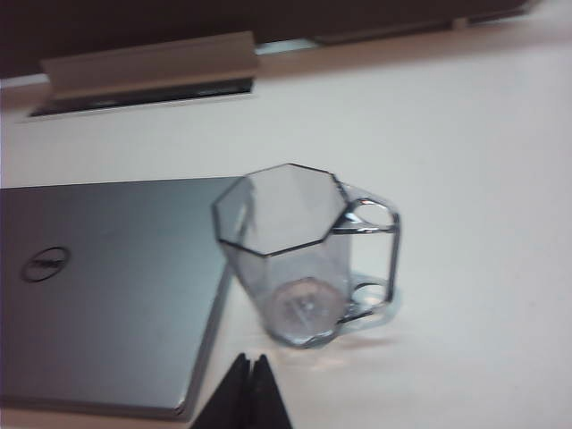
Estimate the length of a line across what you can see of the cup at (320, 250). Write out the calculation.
Physical size ~ 12.3 cm
Edges: (273, 167), (358, 317)
Apparent size = sqrt((358 - 273)**2 + (317 - 167)**2) = 172 px
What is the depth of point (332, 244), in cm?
21.5
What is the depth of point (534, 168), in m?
0.375
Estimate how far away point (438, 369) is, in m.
0.252
